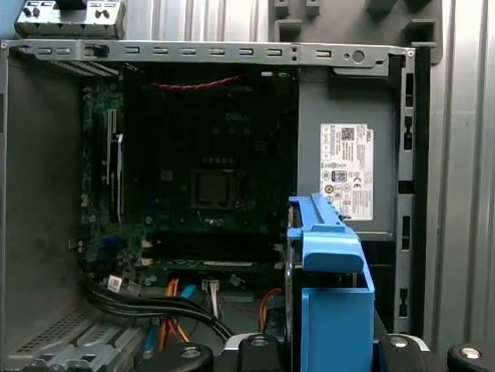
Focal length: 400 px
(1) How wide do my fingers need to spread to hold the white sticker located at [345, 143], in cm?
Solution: 4.1 cm
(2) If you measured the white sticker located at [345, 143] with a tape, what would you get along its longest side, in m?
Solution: 0.073 m
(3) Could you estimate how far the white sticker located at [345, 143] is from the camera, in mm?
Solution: 319 mm
